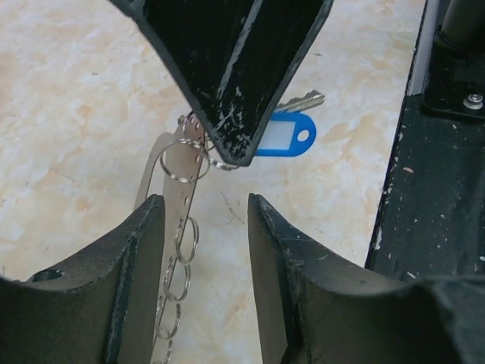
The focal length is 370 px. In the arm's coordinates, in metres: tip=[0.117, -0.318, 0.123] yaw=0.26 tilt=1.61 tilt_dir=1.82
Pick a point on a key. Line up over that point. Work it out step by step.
Key: pixel (305, 103)
Spot straight below the gripper: (233, 307)
Error right in the picture ≈ 0.047 m
Error up in the picture ≈ 0.045 m
Picture right, in the arm's axes = (cos(yaw), sin(yaw)) = (cos(0.26), sin(0.26)) = (0.966, 0.257)
Picture up, in the arm's axes = (-sin(yaw), cos(yaw)) = (-0.257, 0.966)
Move = error right × picture right + error up × picture up = 0.047 × (0.966, 0.257) + 0.045 × (-0.257, 0.966) = (0.034, 0.056) m
New position = tip + move = (0.117, -0.318) + (0.034, 0.056) = (0.151, -0.262) m
Length of the move = √(0.034² + 0.056²) = 0.066 m
Lined up already (within 0.02 m)? 0.066 ≥ 0.02, so no
